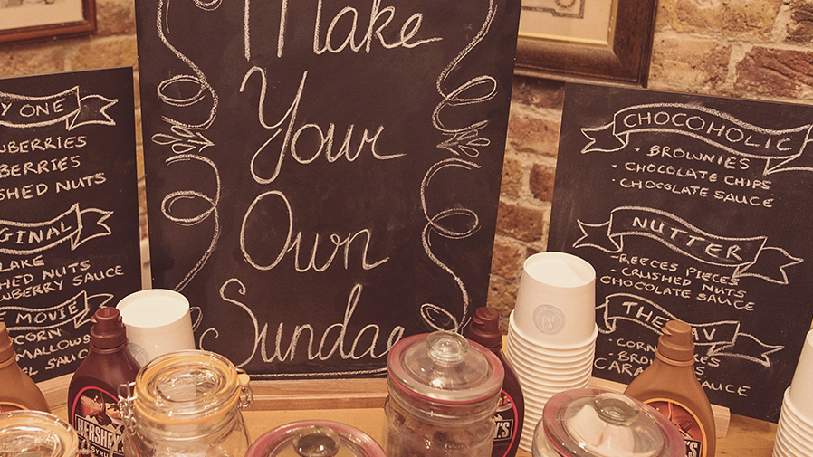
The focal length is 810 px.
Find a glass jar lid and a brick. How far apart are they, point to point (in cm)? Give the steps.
Glass jar lid: pixel (612, 435), depth ≈ 60.7 cm
Brick: pixel (718, 12), depth ≈ 120.9 cm
Offset in the image plane ≈ 54.6 cm
Depth offset = 120.9 - 60.7 = 60.2 cm
Distance = sqrt(offset in the image plane^2 + depth offset^2) = sqrt(54.6^2 + 60.2^2) = 81.3 cm
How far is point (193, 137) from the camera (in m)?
0.859
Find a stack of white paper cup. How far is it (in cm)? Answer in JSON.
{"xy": [552, 332], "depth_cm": 77.2}
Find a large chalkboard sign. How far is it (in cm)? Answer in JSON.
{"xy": [324, 123], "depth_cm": 85.8}
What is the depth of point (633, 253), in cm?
87.0
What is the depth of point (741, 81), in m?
1.214
